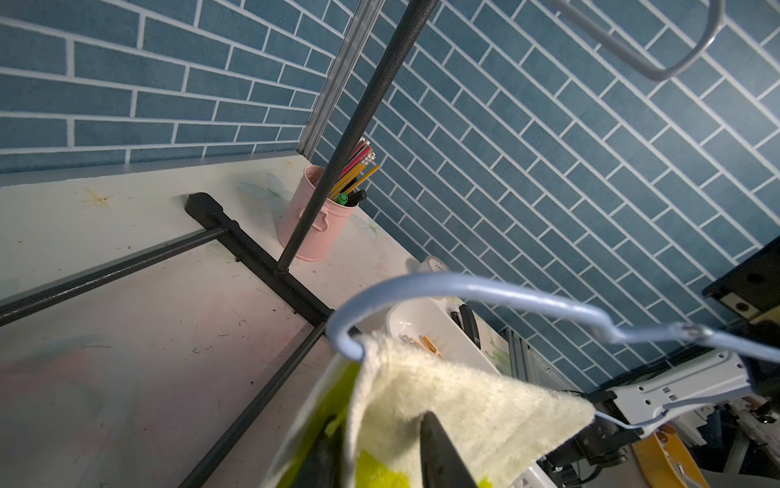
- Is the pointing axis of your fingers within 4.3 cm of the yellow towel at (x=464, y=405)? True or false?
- True.
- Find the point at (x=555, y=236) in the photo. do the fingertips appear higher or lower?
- Lower.
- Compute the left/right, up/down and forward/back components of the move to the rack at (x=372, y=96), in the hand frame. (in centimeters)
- Left: 0.9 cm, up: 10.1 cm and forward: 24.0 cm.
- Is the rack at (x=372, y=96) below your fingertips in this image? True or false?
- False.
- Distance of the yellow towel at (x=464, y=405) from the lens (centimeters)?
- 9.8 cm.
